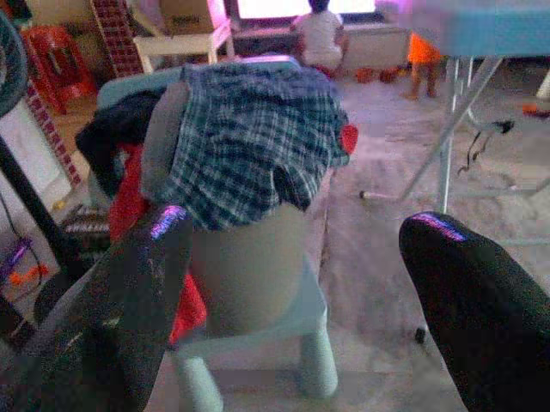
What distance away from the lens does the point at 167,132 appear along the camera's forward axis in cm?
36.8

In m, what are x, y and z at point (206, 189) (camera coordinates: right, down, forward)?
(-0.067, -0.016, 0.328)

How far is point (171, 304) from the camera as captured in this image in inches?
3.31

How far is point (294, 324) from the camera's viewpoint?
0.610 meters

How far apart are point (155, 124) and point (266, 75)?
0.194 meters

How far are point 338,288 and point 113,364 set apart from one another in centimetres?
96.7

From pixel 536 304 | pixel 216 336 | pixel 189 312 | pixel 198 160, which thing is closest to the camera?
pixel 536 304

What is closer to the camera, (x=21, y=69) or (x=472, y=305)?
(x=472, y=305)

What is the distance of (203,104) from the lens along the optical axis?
15.46 inches

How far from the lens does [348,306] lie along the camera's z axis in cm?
93.7

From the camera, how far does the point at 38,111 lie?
130.5 centimetres

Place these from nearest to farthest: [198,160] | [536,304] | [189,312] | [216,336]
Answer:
[536,304] < [198,160] < [189,312] < [216,336]

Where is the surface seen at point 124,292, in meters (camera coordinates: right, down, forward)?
(-0.027, 0.015, 0.061)

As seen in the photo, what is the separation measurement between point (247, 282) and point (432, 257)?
43.1 cm

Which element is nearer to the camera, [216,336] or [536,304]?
[536,304]

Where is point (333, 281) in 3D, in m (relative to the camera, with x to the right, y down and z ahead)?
(0.159, 0.219, 1.002)

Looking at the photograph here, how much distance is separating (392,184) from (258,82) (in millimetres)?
1040

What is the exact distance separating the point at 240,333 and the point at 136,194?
313 millimetres

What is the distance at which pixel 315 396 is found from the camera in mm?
774

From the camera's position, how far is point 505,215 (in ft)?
3.804

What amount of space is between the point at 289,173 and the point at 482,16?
24.2 cm

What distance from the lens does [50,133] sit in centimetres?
136.3

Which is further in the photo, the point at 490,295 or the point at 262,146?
the point at 262,146
